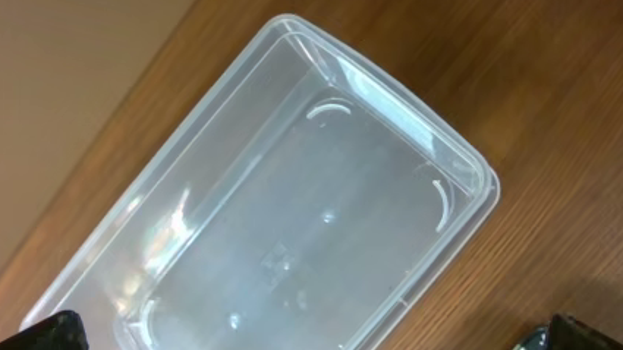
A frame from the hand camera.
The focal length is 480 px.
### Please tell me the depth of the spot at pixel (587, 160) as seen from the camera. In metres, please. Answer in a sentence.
The spot at pixel (587, 160) lies at roughly 0.333 m from the camera.

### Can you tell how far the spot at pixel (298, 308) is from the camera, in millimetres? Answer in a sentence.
Seen from the camera, the spot at pixel (298, 308) lies at a depth of 386 mm.

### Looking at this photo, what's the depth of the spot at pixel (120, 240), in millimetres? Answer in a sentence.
In camera coordinates, the spot at pixel (120, 240) has a depth of 360 mm.

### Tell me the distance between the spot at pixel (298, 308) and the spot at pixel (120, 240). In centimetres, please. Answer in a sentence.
The spot at pixel (120, 240) lies at a distance from the spot at pixel (298, 308) of about 14.7 cm.

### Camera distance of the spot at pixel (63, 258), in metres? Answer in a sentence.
From the viewpoint of this photo, the spot at pixel (63, 258) is 0.488 m away.

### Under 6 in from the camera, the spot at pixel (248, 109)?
No

